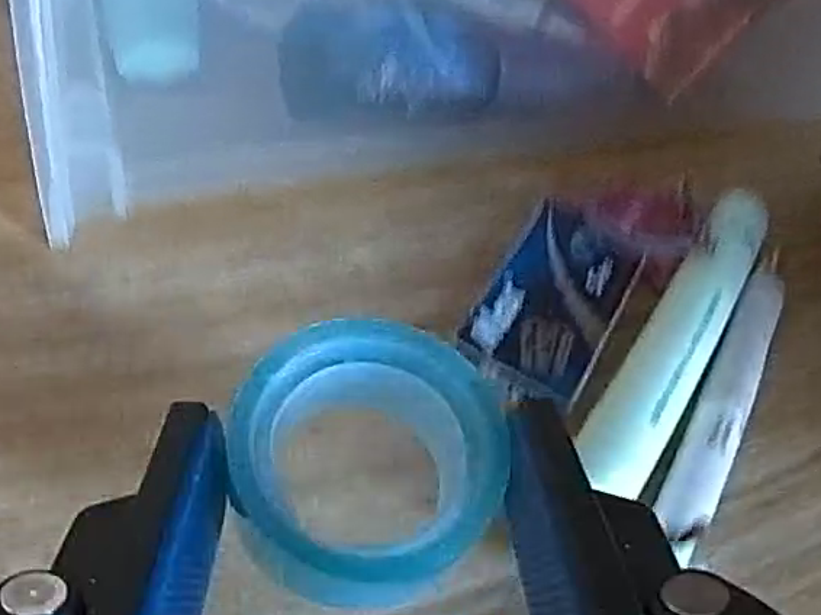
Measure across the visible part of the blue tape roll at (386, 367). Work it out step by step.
Physical size ≈ 3.9 cm
Edges: (368, 319), (368, 607)
Size in the image = 607 - 319 = 288 px
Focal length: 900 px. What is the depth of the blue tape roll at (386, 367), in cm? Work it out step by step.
Depth = focal length · physical size / size in the image = 900 · 3.9 / 288 = 12.2 cm
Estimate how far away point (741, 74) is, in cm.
22.4
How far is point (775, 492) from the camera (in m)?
0.17
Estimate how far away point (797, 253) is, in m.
0.22
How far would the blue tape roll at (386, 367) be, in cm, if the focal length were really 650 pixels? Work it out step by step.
Depth = focal length · physical size / size in the image = 650 · 3.9 / 288 = 8.8 cm
